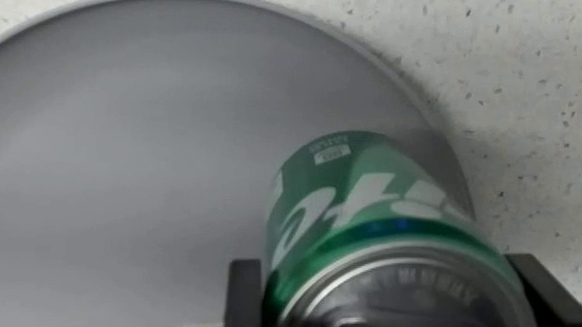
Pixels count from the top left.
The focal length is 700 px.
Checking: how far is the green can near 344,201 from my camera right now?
15.9 cm.
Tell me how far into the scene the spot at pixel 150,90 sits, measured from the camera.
28.7 cm.
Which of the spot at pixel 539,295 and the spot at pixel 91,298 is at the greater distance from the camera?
The spot at pixel 91,298.
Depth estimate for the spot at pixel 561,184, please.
32.2 cm.
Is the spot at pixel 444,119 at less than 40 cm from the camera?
Yes.
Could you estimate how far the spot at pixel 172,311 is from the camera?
32.7 cm.
